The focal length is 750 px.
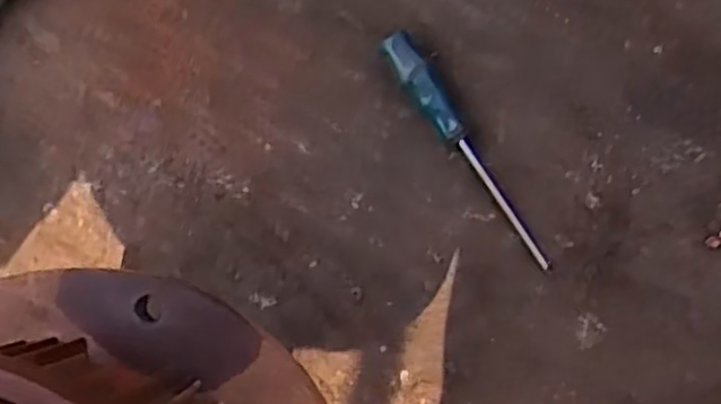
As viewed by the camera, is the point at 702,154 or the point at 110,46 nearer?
the point at 702,154

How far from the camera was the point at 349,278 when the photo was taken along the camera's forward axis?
2.038 ft

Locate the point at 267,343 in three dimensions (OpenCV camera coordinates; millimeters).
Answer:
(-59, 90, 473)

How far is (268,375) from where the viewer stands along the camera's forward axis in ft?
1.54

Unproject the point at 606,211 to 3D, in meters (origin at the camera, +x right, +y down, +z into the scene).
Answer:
(0.195, 0.008, 0.591)

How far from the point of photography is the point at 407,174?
612mm

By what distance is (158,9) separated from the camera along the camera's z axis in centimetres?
64.8

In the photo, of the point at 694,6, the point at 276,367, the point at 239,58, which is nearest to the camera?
the point at 276,367

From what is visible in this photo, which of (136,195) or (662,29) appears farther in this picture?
(136,195)

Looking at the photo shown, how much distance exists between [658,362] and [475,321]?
0.470ft

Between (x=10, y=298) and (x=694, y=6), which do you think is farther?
(x=694, y=6)

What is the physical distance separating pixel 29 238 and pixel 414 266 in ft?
1.14

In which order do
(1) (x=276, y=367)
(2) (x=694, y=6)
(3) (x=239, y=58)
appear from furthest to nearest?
(3) (x=239, y=58), (2) (x=694, y=6), (1) (x=276, y=367)

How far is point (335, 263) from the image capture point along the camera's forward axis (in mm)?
623

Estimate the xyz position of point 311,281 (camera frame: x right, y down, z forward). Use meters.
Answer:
(-0.041, 0.067, 0.626)

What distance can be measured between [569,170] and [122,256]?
38.7 centimetres

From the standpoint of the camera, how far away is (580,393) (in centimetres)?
58.6

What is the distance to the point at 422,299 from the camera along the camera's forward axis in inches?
23.96

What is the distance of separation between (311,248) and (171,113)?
17.1 centimetres

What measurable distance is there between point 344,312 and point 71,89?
1.026 feet

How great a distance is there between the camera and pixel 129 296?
0.48 metres

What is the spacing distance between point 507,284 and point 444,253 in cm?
5.7

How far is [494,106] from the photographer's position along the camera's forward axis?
1.971 ft
